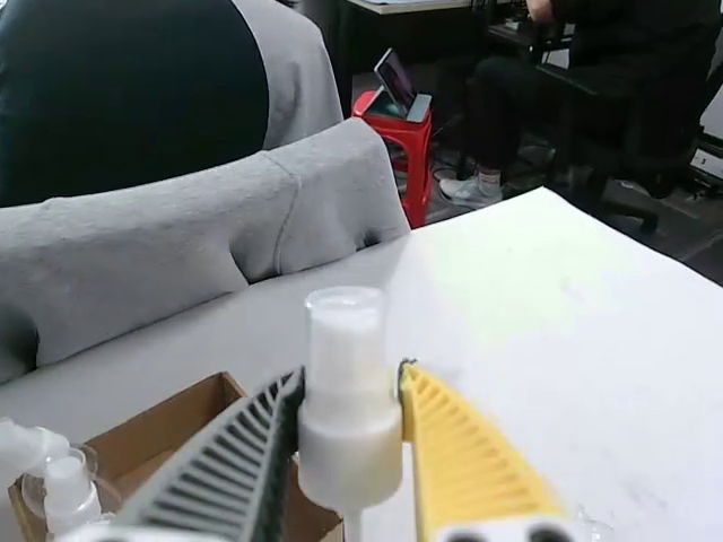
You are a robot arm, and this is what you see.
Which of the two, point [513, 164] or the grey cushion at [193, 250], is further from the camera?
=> Point [513, 164]
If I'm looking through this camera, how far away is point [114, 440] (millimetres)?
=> 360 mm
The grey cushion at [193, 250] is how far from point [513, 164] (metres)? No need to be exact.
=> 1.92 m
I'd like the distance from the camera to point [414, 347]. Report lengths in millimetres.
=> 498 mm
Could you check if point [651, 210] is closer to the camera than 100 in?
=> Yes
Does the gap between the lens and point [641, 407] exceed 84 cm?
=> No
